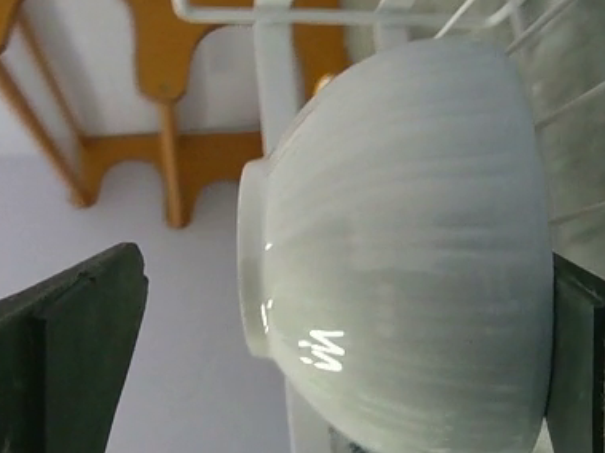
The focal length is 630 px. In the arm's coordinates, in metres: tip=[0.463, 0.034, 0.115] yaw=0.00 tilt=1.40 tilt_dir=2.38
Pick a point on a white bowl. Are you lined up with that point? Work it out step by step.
White bowl: pixel (395, 252)
Where the gripper would land if lowered straight down: (342, 251)
Offset right in the image ≈ 0.027 m
Offset up in the image ≈ 0.007 m
Image right, in the arm's axes = (cos(yaw), sin(yaw)) = (cos(0.00), sin(0.00)) = (1.000, 0.000)
Image up, in the arm's axes = (-sin(yaw), cos(yaw)) = (0.000, 1.000)
Move = offset right × image right + offset up × image up = 0.027 × (1.000, 0.000) + 0.007 × (0.000, 1.000) = (0.027, 0.007) m
Goal = tip + move = (0.463, 0.034) + (0.027, 0.007) = (0.490, 0.041) m
Distance to move = √(0.027² + 0.007²) = 0.028 m
Lined up (within 0.02 m)? 0.028 ≥ 0.02, so no
